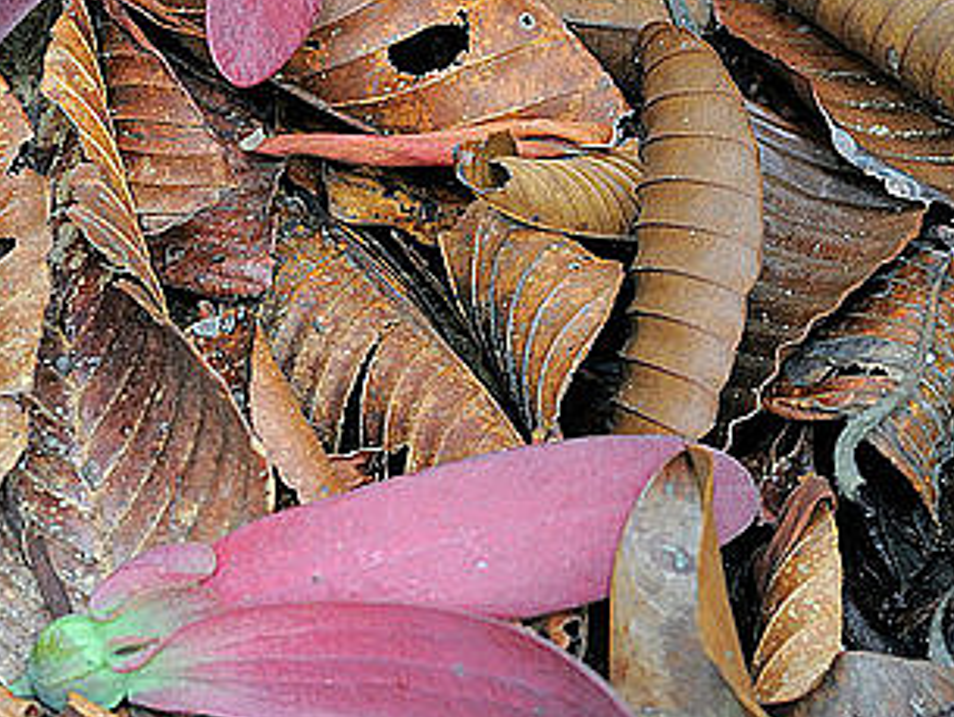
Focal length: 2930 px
**The pink winged seed at [451, 536] and point [592, 233]: distance in millimeters? No need to be exact. Return JSON.**
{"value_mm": 86}

**Tell me how far into the scene point [376, 637] sits, measured from the camera. Answer in millimeters. No need to be exact. Return JSON.**
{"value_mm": 530}

**Work out how far point [139, 486] is from point [867, 245]. Answer in millimeters. No need to be exact. Return JSON.**
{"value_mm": 159}

**distance camera the pink winged seed at [451, 536]
Answer in millimeters. No need to be exact. Return JSON.**
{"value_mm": 541}

**How far off is point [867, 245] from whoever took this picture in millimeters? No need to be exact. Return JSON.**
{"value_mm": 599}

**For this image, determine the depth of point [139, 486]. Answer in millimeters. No need to be exact. Return JSON.**
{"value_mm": 562}

**Point [592, 233] is how far from the camera in millimeters? No need to be exact. Return JSON.**
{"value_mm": 597}

